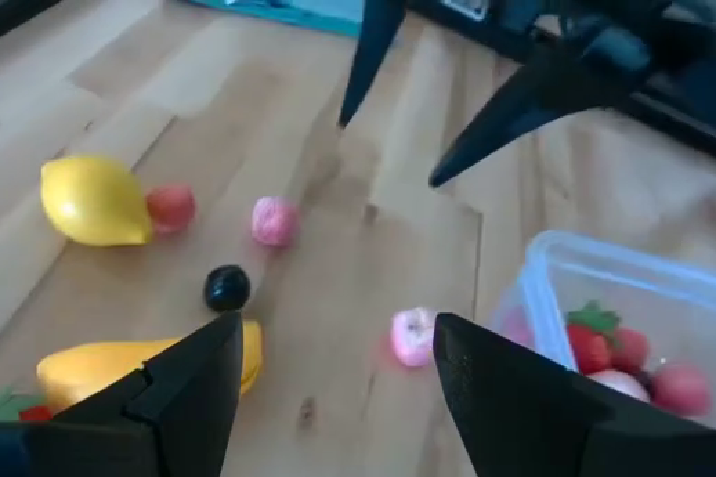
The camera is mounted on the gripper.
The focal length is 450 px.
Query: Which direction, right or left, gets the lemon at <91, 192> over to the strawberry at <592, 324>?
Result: right
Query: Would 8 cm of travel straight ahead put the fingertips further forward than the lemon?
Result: no
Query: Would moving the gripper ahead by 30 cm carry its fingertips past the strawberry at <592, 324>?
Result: yes
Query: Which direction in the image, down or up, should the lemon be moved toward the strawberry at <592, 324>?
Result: down
